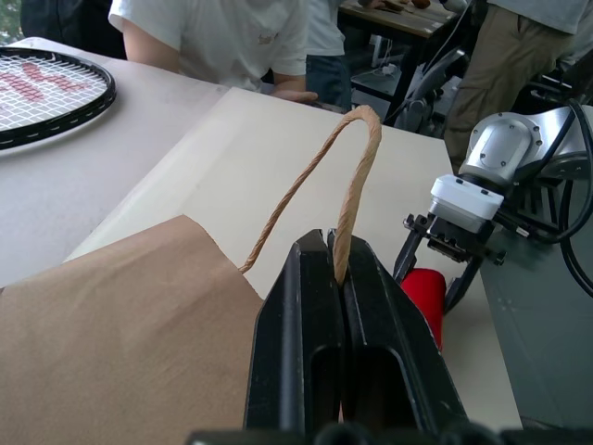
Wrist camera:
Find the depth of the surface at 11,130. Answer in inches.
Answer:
14.9
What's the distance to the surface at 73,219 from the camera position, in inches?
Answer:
13.1
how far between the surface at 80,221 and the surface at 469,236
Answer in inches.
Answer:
13.2
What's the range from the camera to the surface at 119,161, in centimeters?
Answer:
41.2
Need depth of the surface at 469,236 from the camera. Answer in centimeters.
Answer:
26.7
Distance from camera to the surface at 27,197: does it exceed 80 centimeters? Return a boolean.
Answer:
false
